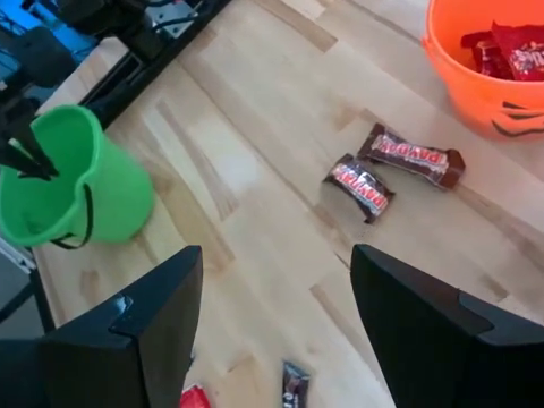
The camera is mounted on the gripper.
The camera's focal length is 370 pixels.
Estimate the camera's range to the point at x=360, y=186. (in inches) 14 in or so.
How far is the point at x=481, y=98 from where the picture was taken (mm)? Close to 282 mm.
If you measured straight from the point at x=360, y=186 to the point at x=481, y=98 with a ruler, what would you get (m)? Just about 0.13 m.
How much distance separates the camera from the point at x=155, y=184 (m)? The point at x=155, y=184 sits about 0.50 m away.
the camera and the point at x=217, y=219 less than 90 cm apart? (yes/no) Yes.
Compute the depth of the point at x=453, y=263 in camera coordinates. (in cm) About 33 cm from the camera.
